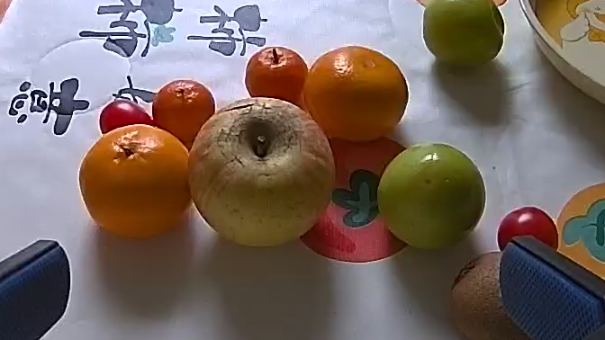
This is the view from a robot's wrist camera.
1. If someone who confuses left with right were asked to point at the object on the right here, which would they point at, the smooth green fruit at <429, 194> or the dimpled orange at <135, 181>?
the dimpled orange
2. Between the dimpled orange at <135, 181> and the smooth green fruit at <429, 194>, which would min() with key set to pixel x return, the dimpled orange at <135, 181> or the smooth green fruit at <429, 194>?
the dimpled orange
